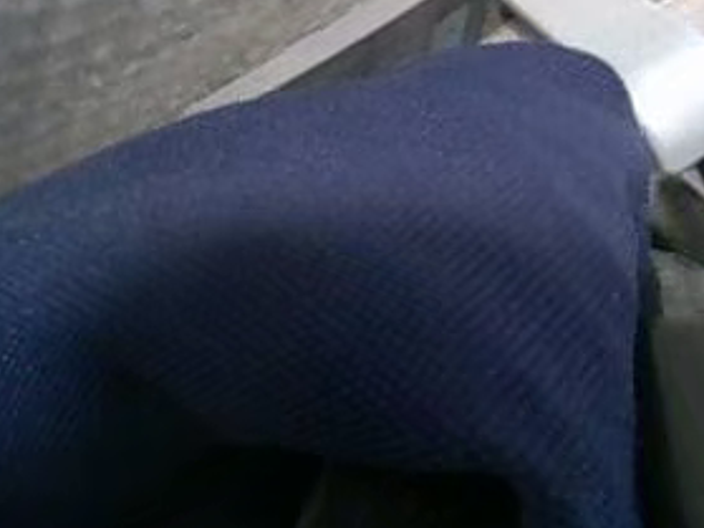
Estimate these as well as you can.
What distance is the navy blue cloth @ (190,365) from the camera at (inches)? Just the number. 3
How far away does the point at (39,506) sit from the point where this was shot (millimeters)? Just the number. 79
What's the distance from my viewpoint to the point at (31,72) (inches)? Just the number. 6
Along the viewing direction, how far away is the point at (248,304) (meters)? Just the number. 0.06
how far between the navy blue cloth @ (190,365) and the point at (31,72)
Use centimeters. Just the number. 9
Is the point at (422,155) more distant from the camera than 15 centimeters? No.
